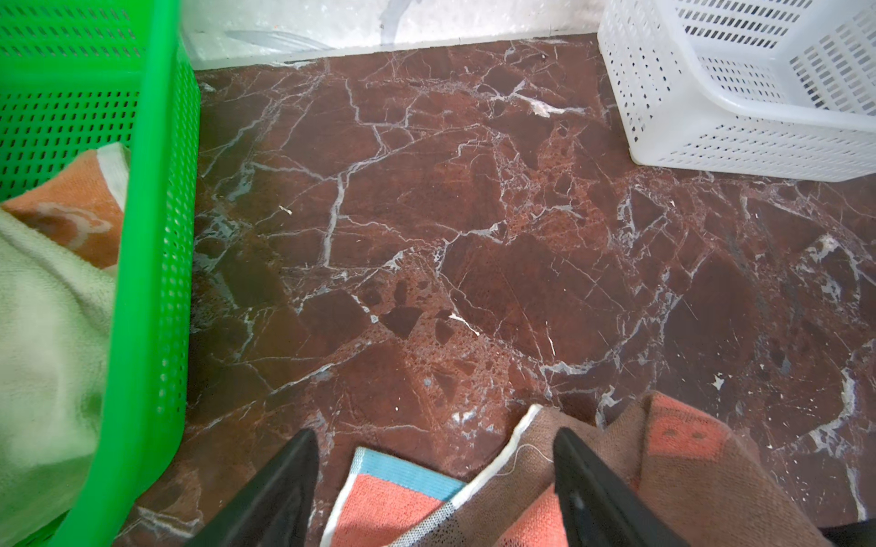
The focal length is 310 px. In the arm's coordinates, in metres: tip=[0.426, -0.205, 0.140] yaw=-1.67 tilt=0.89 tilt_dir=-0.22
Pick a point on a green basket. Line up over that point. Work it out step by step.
Green basket: at (98, 84)
Spot straight below the gripper: (406, 432)
Offset right in the image ≈ -0.267 m
Offset up in the image ≈ 0.251 m
Image right, in the arm's axes = (cos(yaw), sin(yaw)) = (cos(-1.67), sin(-1.67)) = (-0.099, -0.995)
Image up, in the arm's axes = (-sin(yaw), cos(yaw)) = (0.995, -0.099)
Move = offset right · image right + offset up · image up = -0.267 · (-0.099, -0.995) + 0.251 · (0.995, -0.099) = (0.276, 0.241) m
Target = tip + move = (0.426, -0.205) + (0.276, 0.241) = (0.702, 0.036) m
Length of the move = √(0.276² + 0.241²) = 0.366 m
Lined up already (within 0.02 m)? 0.366 ≥ 0.02, so no
